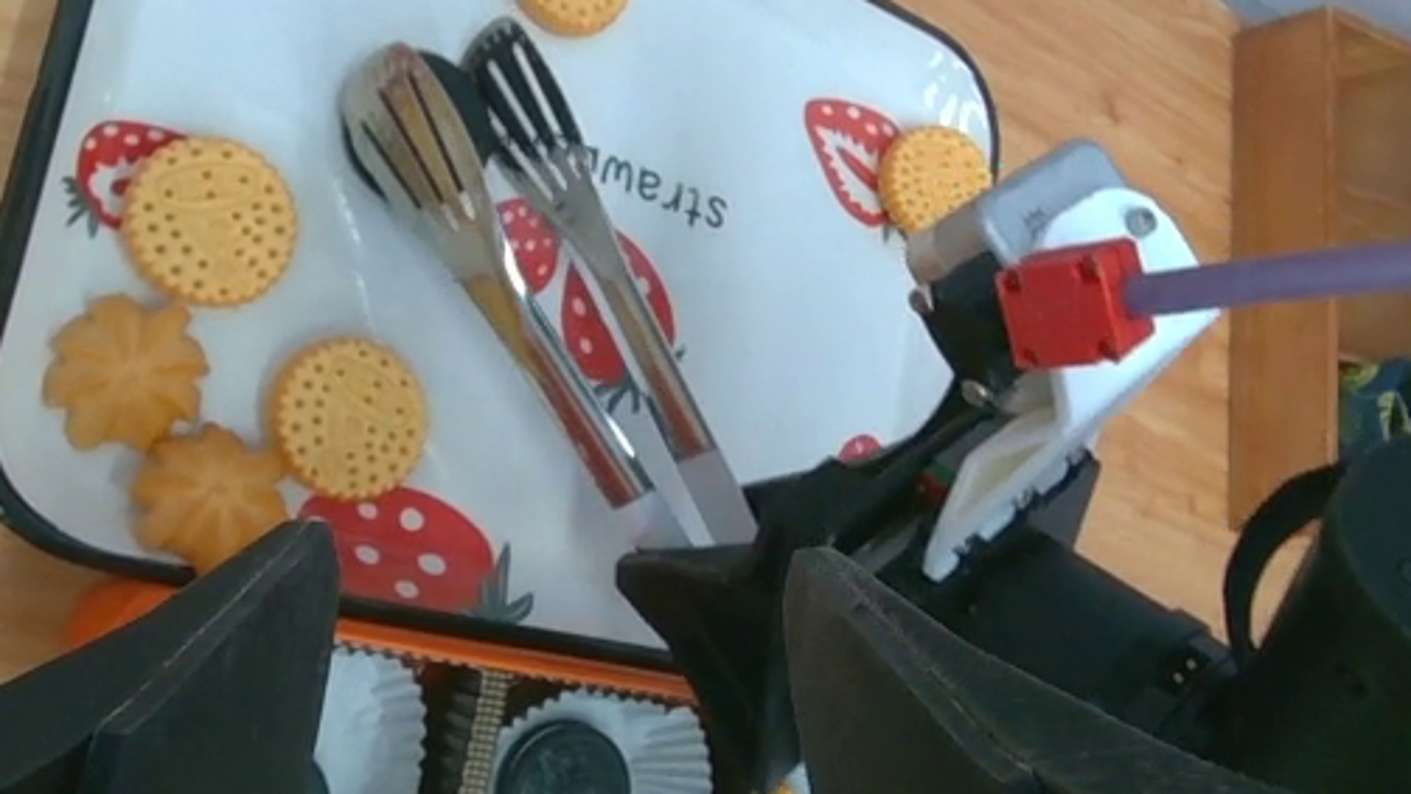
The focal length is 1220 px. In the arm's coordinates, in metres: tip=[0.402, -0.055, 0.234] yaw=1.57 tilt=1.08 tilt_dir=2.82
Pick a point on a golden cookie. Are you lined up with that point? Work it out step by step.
Golden cookie: pixel (124, 377)
Spot straight below the gripper: (152, 547)
Offset right in the picture ≈ -0.012 m
Offset up in the picture ≈ 0.045 m
Picture right, in the arm's axes = (cos(yaw), sin(yaw)) = (cos(1.57), sin(1.57)) = (0.001, 1.000)
Picture up, in the arm's axes = (-sin(yaw), cos(yaw)) = (-1.000, 0.001)
Move = offset right × picture right + offset up × picture up = -0.012 × (0.001, 1.000) + 0.045 × (-1.000, 0.001) = (-0.045, -0.012) m
Goal = tip + move = (0.402, -0.055) + (-0.045, -0.012) = (0.357, -0.067) m
Length of the move = √((-0.045)² + (-0.012)²) = 0.047 m
Lined up (within 0.02 m)? 0.047 ≥ 0.02, so no
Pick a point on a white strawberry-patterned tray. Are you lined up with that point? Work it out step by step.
White strawberry-patterned tray: pixel (753, 82)
Spot straight below the gripper: (152, 547)
Offset right in the picture ≈ 0.206 m
Offset up in the picture ≈ 0.175 m
Picture right, in the arm's axes = (cos(yaw), sin(yaw)) = (cos(1.57), sin(1.57)) = (0.001, 1.000)
Picture up, in the arm's axes = (-sin(yaw), cos(yaw)) = (-1.000, 0.001)
Move = offset right × picture right + offset up × picture up = 0.206 × (0.001, 1.000) + 0.175 × (-1.000, 0.001) = (-0.175, 0.206) m
Goal = tip + move = (0.402, -0.055) + (-0.175, 0.206) = (0.227, 0.151) m
Length of the move = √((-0.175)² + 0.206²) = 0.270 m
Lined up (within 0.02 m)? 0.270 ≥ 0.02, so no
